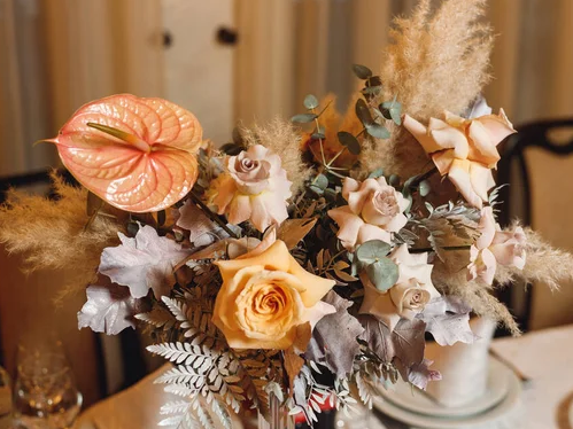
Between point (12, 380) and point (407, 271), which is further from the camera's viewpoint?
point (12, 380)

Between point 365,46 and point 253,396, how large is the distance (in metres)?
1.77

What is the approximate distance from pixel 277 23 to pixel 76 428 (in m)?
1.52

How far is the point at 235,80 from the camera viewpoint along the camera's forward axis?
234 cm

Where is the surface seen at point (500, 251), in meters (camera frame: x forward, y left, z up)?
(0.70, -0.21, -0.04)

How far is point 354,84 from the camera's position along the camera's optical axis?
2373 millimetres

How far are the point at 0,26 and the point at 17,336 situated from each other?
0.95 meters

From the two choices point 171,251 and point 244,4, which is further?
point 244,4

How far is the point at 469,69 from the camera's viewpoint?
2.50ft

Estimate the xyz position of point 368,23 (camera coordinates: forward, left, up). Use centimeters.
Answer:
(228, -25, 59)

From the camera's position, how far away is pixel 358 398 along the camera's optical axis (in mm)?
765

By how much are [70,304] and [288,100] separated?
1.21 metres

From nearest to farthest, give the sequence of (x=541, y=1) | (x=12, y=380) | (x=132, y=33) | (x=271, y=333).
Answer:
(x=271, y=333) → (x=12, y=380) → (x=132, y=33) → (x=541, y=1)

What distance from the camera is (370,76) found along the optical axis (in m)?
0.77

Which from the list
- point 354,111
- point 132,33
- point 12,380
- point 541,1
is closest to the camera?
point 354,111

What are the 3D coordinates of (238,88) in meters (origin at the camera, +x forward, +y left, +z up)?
(2.33, 0.15, 0.40)

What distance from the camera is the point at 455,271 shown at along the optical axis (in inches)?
28.7

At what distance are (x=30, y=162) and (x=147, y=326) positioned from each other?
1488 mm

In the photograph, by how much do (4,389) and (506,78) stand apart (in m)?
1.92

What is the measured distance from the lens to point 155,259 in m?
0.69

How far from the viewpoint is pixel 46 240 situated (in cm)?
70

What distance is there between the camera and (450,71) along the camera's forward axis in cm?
75

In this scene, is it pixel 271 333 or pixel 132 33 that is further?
pixel 132 33
